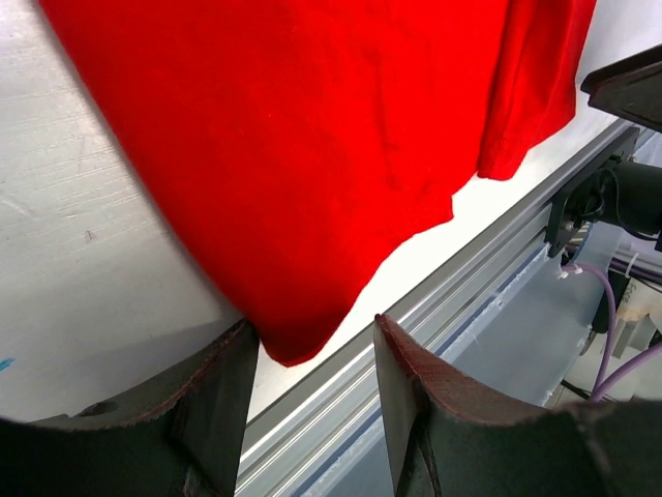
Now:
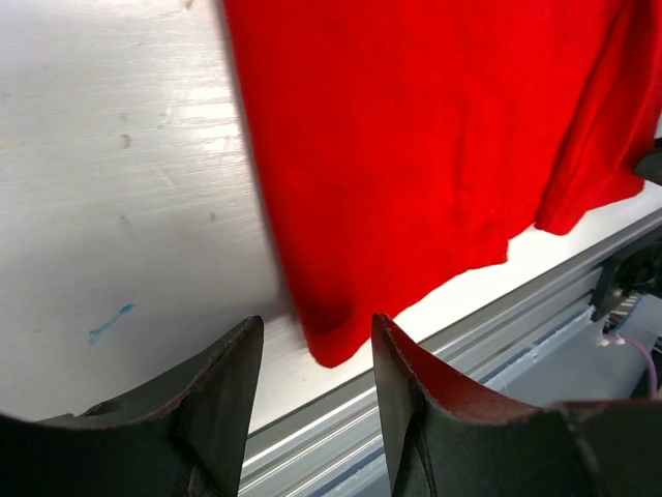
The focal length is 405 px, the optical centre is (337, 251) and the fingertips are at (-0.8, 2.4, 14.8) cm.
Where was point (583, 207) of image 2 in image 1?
[524, 147]
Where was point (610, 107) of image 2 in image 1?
[537, 32]
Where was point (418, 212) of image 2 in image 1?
[346, 186]
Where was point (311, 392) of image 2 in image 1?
[271, 394]
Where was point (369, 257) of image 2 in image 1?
[300, 243]
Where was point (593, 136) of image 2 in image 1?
[523, 68]
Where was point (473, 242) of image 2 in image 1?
[414, 206]
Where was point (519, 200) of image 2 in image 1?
[457, 150]
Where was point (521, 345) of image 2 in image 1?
[485, 295]
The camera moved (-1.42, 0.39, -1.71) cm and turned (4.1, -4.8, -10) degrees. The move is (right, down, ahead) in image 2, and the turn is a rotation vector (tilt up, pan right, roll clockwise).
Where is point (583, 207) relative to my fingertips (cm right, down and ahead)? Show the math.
Match in image 1: (524, 147)
Lens distortion: small
With the camera's turn undone = (524, 147) rotated by (-4.1, 4.8, 10) degrees = (577, 211)
Parallax in x = 577 - 583 = -6 px, too small to triangulate
Estimated depth: about 23.5 cm
Right of the camera: about 14.5 cm
Down from the camera: about -2.6 cm
From the fingertips = (right, down, depth) - fingertips = (14.5, -2.6, 23.5) - (-0.8, 2.4, 14.8) = (15.3, -5.0, 8.7) cm
Would the fingertips close on that exact spot? no
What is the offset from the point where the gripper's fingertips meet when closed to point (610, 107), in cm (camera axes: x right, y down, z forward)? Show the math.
Match in image 1: (537, 32)
Lens distortion: small
With the camera's turn undone = (537, 32) rotated by (-4.1, 4.8, 10) degrees = (607, 99)
Parallax in y = 99 - 107 = -8 px, too small to triangulate
Estimated depth: about 21.0 cm
Right of the camera: about 14.4 cm
Down from the camera: about -7.6 cm
From the fingertips = (right, down, depth) - fingertips = (14.4, -7.6, 21.0) - (-0.8, 2.4, 14.8) = (15.2, -10.0, 6.2) cm
Would the fingertips close on that exact spot? no
